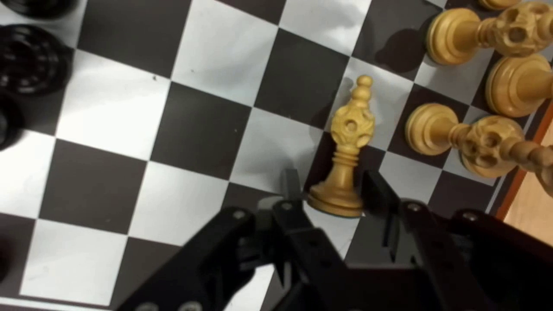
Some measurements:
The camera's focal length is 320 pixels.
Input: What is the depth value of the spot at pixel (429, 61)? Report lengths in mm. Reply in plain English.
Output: 169 millimetres or so.
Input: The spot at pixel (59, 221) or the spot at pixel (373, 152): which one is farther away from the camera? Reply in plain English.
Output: The spot at pixel (373, 152) is further away.
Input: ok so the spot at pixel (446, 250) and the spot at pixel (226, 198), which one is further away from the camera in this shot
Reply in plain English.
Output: My answer is the spot at pixel (226, 198).
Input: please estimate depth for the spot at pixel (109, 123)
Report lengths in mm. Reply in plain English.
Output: Approximately 143 millimetres.
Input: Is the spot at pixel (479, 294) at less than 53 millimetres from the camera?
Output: No
